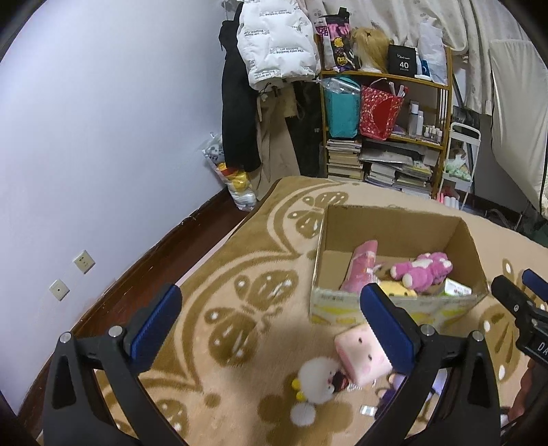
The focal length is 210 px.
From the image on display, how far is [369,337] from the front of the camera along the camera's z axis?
0.209m

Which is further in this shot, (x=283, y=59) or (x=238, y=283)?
(x=283, y=59)

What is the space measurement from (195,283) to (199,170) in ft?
3.021

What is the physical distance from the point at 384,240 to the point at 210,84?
119.6 centimetres

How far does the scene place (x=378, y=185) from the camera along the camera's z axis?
1.101 metres

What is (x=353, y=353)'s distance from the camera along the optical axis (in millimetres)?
200

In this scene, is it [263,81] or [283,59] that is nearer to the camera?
[283,59]

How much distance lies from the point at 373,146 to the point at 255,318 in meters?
1.113

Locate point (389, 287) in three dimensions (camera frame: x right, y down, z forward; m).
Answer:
(0.164, 0.092, 0.258)

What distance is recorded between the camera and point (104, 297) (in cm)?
76.2

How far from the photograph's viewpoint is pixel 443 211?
0.431 meters

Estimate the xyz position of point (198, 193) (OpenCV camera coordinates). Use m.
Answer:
(-0.449, -0.175, 1.204)

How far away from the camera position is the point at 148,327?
0.213ft

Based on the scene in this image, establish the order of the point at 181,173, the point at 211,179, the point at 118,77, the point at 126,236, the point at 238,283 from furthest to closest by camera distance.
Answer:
the point at 211,179, the point at 181,173, the point at 126,236, the point at 118,77, the point at 238,283

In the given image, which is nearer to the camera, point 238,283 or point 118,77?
point 238,283

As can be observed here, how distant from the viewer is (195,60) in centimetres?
85.5

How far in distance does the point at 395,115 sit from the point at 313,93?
488mm

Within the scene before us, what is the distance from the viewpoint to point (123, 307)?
2.697 ft

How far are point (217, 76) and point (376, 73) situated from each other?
2.882 feet

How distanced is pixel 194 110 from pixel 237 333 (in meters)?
1.109

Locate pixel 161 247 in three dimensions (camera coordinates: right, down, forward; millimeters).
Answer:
(-623, 135, 1047)

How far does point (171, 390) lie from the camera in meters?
0.215

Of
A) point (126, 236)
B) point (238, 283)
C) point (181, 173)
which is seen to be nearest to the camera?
point (238, 283)
